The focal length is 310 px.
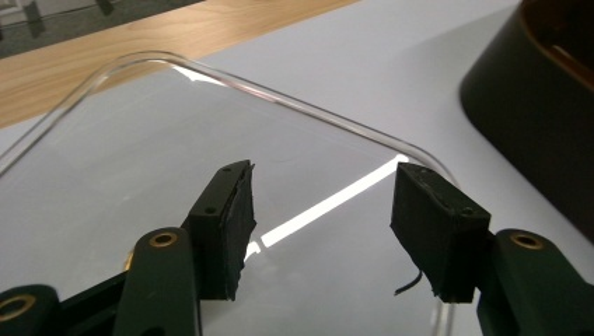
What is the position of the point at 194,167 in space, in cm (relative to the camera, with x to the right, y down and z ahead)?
(-6.1, -0.1, 18.0)

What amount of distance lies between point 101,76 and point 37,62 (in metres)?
0.055

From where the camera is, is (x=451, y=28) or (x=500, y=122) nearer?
(x=500, y=122)

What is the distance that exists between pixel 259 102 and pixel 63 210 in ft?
0.421

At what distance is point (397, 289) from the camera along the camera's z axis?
0.156 meters

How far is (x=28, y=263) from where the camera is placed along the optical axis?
0.489 feet

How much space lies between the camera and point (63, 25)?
1.187 metres

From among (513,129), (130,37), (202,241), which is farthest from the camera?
(130,37)

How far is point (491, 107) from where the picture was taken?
19.4 cm

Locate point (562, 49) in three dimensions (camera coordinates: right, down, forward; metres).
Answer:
(0.218, -0.098, 0.248)

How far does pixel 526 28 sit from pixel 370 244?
0.144m

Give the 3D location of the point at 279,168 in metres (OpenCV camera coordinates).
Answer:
(-0.011, 0.000, 0.183)

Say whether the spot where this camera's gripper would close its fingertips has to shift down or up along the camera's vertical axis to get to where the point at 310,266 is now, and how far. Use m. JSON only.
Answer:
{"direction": "down", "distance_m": 0.044}

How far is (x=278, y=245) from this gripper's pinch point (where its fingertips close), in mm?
62

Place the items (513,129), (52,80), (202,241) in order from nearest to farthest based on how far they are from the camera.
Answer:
(202,241) < (513,129) < (52,80)

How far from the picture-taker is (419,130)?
20.5 cm

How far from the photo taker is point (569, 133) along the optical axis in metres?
0.159

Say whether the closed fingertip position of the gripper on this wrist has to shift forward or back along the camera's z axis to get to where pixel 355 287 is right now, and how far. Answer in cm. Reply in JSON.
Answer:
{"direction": "forward", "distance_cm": 4.1}

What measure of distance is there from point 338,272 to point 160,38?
224 millimetres

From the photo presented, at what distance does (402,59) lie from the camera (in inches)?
9.33

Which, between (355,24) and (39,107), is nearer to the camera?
(39,107)

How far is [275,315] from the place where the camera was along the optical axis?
0.146 metres

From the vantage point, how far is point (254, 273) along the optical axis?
0.506 feet

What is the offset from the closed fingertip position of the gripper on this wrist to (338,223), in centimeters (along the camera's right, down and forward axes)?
(1.3, 2.3, 5.6)

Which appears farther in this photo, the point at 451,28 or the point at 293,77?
the point at 451,28

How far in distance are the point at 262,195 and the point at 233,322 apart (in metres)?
0.066

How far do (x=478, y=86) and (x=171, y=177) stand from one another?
0.204 meters
